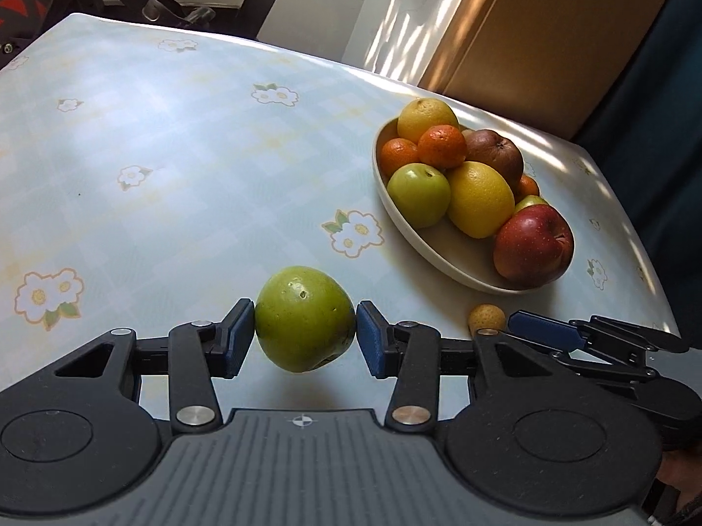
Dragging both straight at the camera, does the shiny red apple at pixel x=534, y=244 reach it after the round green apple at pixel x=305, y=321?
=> yes
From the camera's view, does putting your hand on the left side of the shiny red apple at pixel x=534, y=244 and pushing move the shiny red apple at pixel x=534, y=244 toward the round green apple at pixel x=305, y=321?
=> no
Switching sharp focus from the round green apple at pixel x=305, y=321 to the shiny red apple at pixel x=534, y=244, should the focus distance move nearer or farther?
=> farther
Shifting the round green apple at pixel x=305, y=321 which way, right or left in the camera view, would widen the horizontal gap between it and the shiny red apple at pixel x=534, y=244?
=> left
